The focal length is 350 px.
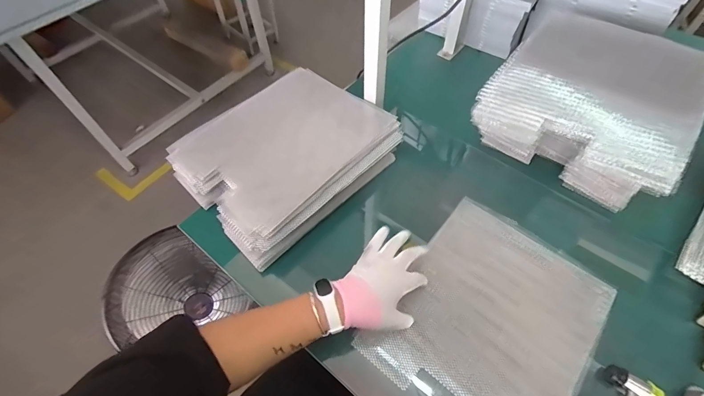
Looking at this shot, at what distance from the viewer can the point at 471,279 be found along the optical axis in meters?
0.712

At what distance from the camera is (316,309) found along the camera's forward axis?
44.0 cm

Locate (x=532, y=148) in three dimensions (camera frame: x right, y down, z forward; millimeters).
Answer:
(346, -95, 662)

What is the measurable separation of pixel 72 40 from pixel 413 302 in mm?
2531

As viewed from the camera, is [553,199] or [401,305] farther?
[553,199]

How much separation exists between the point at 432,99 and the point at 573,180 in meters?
0.488

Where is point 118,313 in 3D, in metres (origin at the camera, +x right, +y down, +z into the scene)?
(-0.605, 0.300, 0.896)

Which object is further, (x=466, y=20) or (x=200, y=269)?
(x=200, y=269)

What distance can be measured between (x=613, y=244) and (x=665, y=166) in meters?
0.247

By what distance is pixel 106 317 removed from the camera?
88.2 centimetres

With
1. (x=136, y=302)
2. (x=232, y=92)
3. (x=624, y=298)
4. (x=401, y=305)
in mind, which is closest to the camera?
(x=401, y=305)

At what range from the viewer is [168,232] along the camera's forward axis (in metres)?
0.949

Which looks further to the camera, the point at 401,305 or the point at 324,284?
the point at 401,305

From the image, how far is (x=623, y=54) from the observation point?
23.45 inches

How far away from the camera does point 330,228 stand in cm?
65.5

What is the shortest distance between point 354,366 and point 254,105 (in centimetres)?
54.1

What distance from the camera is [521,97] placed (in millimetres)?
560

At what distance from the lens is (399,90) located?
1004 millimetres

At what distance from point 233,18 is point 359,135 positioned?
1664mm

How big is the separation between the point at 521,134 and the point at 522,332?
1.275 ft

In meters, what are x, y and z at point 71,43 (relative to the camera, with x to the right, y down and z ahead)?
(-1.650, -0.910, 2.034)

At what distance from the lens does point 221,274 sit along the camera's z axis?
3.369 feet

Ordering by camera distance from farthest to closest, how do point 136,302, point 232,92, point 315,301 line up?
1. point 232,92
2. point 136,302
3. point 315,301
